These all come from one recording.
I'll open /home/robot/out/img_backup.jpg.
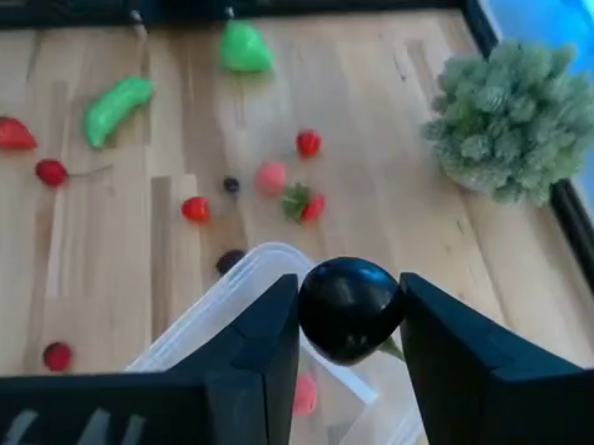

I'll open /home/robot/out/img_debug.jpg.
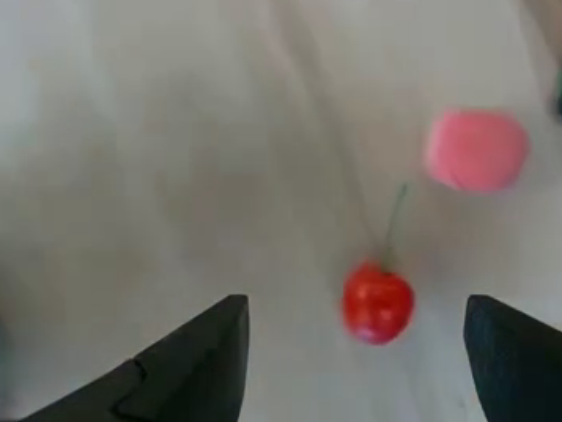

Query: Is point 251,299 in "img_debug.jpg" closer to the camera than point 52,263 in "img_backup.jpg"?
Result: Yes
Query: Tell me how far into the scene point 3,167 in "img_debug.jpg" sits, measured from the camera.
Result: 18.5 centimetres
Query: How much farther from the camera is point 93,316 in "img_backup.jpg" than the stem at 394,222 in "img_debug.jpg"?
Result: 18.0 centimetres
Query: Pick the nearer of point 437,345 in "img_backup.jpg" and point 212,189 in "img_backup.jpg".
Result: Point 437,345 in "img_backup.jpg"
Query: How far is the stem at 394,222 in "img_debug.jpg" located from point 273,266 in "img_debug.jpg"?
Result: 4.4 centimetres
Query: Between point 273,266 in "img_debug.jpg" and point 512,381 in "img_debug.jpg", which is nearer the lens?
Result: Point 512,381 in "img_debug.jpg"
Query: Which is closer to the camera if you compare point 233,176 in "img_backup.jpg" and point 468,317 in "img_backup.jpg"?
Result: Point 468,317 in "img_backup.jpg"
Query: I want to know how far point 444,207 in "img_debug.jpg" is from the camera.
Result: 16.4 centimetres
